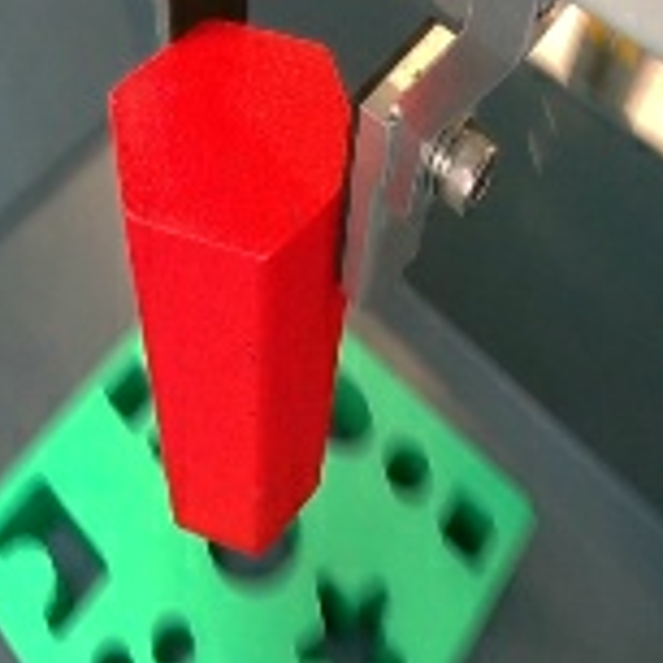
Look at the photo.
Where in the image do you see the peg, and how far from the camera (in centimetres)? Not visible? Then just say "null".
(231, 283), 11.5cm
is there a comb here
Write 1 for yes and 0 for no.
0
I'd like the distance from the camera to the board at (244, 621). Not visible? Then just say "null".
34.2cm
